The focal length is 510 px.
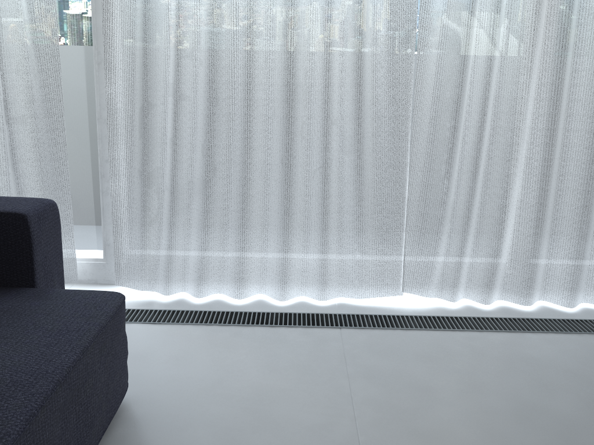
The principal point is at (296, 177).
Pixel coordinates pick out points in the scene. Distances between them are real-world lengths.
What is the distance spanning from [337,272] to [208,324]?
53cm

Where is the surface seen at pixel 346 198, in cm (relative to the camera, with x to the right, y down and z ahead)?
(19, 8, 194)

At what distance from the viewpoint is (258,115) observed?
1.88 m

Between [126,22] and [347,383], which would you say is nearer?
[347,383]

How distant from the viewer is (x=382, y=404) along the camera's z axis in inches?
54.2

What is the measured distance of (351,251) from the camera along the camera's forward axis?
1.96m

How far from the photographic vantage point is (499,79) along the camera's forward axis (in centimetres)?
189

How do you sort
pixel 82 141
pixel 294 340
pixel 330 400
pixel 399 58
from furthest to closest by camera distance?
pixel 82 141 > pixel 399 58 > pixel 294 340 > pixel 330 400

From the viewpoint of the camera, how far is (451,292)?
1.99m

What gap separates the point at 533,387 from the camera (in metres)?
1.47

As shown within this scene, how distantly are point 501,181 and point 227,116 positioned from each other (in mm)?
1046

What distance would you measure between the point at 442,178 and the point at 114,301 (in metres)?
1.20

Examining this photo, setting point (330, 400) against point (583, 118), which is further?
point (583, 118)

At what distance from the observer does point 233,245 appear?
1.96 meters

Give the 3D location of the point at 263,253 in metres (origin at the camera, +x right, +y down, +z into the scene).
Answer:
(-0.13, 0.30, 2.01)

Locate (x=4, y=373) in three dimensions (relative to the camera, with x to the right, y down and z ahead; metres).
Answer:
(-0.54, 0.36, 0.95)

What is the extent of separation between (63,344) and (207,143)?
940mm

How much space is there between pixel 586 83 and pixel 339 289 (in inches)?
46.8

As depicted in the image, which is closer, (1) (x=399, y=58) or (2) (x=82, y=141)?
(1) (x=399, y=58)

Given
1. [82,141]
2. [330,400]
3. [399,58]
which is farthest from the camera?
[82,141]

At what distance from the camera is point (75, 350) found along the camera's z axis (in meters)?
1.05

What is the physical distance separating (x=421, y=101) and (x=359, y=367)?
95cm

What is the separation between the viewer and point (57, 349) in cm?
104
